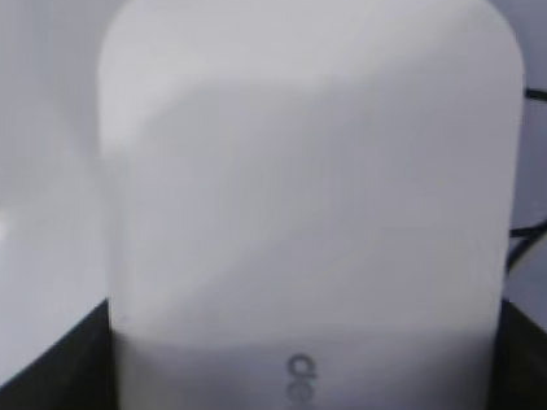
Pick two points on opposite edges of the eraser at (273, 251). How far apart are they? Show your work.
Real size ~ 5.8 cm
Endpoints: (114, 251), (506, 251)
Size in pixels = 506 - 114 = 392 px
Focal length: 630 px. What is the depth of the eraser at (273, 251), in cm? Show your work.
Depth = focal length * real size / size in pixels = 630 * 5.8 / 392 = 9.3 cm
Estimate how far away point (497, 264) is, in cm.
9.5
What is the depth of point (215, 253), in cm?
9.4
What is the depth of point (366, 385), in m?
0.099
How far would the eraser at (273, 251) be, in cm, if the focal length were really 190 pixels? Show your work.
Depth = focal length * real size / size in pixels = 190 * 5.8 / 392 = 2.8 cm
